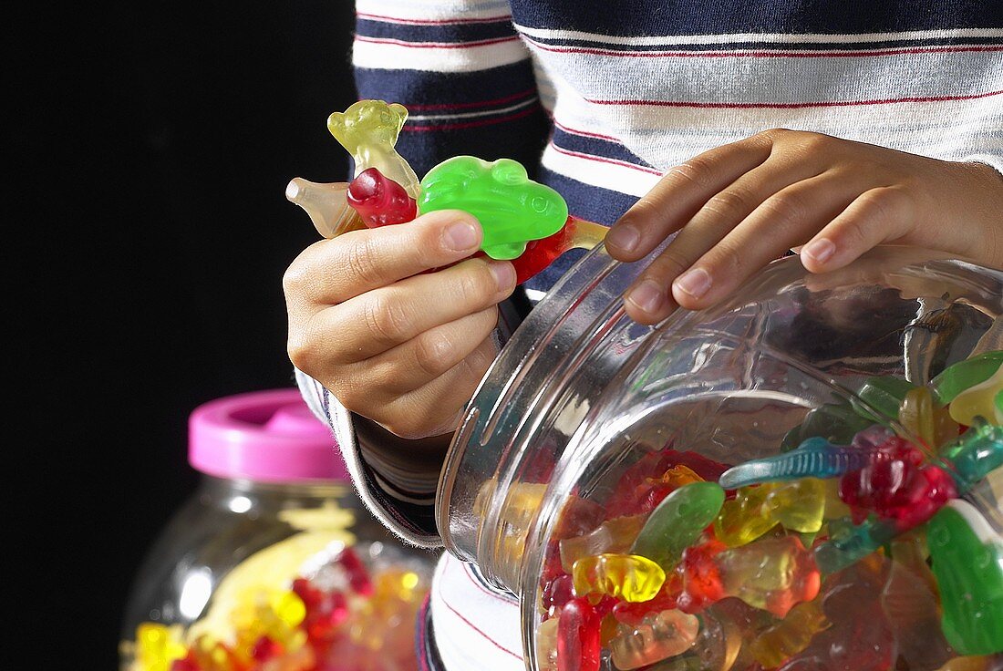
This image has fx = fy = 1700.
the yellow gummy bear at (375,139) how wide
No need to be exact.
2 centimetres.
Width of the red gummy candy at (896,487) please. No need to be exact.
3 centimetres.
